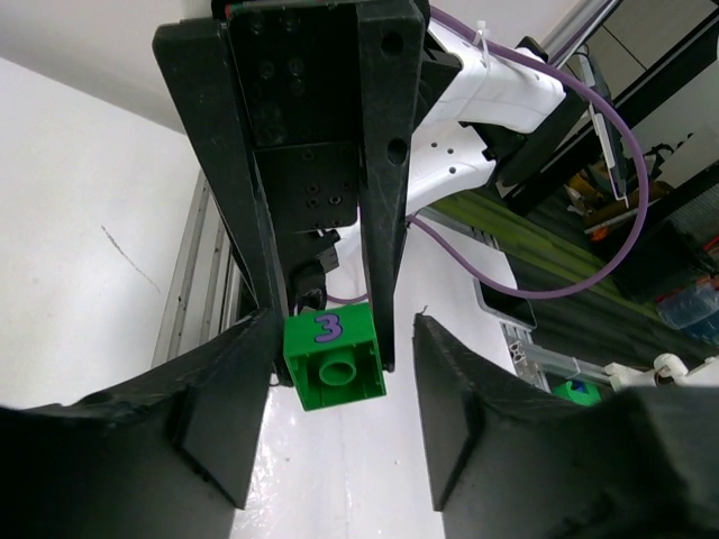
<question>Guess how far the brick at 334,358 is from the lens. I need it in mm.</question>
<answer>roughly 150 millimeters</answer>
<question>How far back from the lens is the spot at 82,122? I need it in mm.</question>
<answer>roughly 550 millimeters</answer>
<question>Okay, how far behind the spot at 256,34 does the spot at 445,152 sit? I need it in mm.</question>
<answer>roughly 324 millimeters</answer>
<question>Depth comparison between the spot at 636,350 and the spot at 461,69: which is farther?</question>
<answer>the spot at 636,350</answer>
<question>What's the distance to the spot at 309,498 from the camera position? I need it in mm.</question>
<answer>roughly 439 millimeters</answer>
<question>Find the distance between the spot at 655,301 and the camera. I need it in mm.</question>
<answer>roughly 4138 millimeters</answer>
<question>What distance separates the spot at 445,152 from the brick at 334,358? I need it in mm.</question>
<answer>roughly 365 millimeters</answer>
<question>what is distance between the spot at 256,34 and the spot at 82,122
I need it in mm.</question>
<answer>roughly 530 millimeters</answer>
